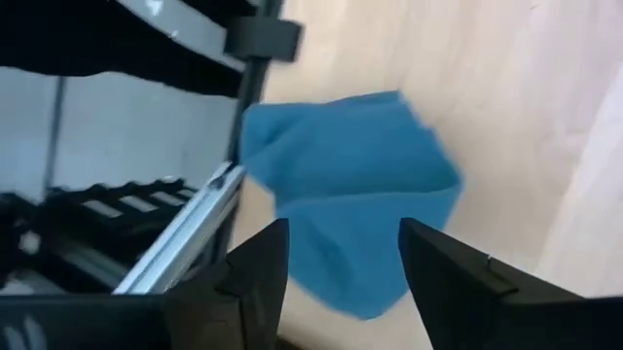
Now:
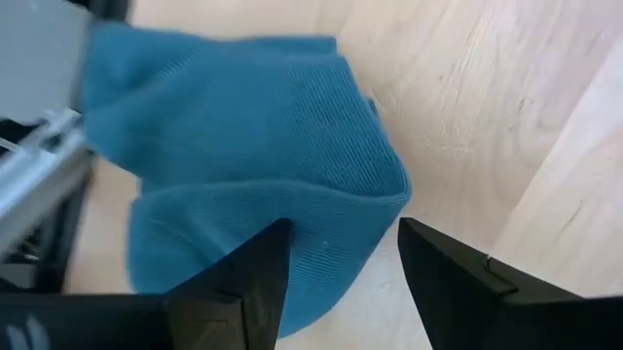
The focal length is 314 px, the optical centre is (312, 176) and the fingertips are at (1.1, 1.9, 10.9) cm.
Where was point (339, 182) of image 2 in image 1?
[413, 183]
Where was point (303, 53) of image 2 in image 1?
[378, 103]
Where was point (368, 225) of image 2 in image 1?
[435, 211]
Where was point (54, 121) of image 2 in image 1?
[216, 170]
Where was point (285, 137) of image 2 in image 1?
[373, 158]
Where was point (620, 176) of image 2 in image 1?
out of view
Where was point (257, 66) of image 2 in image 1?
[350, 116]
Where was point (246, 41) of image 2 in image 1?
[340, 101]
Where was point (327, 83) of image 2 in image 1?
[397, 122]
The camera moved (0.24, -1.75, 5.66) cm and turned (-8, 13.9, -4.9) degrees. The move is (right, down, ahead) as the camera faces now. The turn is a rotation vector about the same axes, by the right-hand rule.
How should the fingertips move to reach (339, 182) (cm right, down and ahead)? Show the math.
Same point in image 1: (413, 183)
Lens distortion: small
Corrected for the turn = (413, 183) rotated by (8, -13.9, 4.9) degrees = (335, 145)
Disparity in y = 145 − 182 = -37 px
Pixels from centre = 145 − 176 = -31 px
Depth = (focal length × move down − pixels from centre × move ahead) ÷ disparity = (314 × (-1.75) − (-31) × 5.66) ÷ (-37) = (-549.5 − (-175.46)) ÷ (-37) = -374.04 ÷ (-37) = 10.1 cm
Right of the camera = (x − centre x) × depth ÷ focal length = (339 − 312) × 10.1 ÷ 314 = 0.9 cm
Down from the camera = (y − centre y) × depth ÷ focal length = (182 − 176) × 10.1 ÷ 314 = 0.2 cm
Offset = (right, down, depth) − fingertips = (0.9, 0.2, 10.1) − (1.1, 1.9, 10.9) = (-0.2, -1.7, -0.8) cm
Between the fingers? no
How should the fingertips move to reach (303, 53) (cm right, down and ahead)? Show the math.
Same point in image 1: (378, 103)
Lens distortion: small
Corrected for the turn = (378, 103) rotated by (8, -13.9, 4.9) degrees = (310, 60)
Disparity in x = 310 − 303 = 7 px, too small to triangulate
Depth by eye ≈ 11.5 cm
Right of the camera = (x − centre x) × depth ÷ focal length = (303 − 312) × 11.5 ÷ 314 = -0.3 cm
Down from the camera = (y − centre y) × depth ÷ focal length = (53 − 176) × 11.5 ÷ 314 = -4.5 cm
Offset = (right, down, depth) − fingertips = (-0.3, -4.5, 11.5) − (1.1, 1.9, 10.9) = (-1.4, -6.4, 0.6) cm
Between the fingers? no
